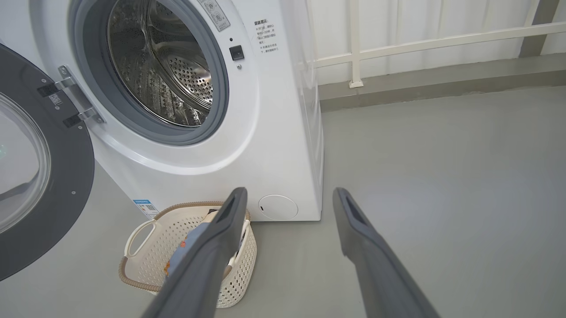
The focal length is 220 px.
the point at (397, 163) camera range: 70 cm.
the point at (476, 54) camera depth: 101 cm.
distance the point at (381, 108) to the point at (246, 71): 83 cm.
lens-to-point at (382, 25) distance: 98 cm.
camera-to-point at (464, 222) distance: 49 cm.
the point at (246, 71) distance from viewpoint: 38 cm.
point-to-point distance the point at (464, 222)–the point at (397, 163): 25 cm.
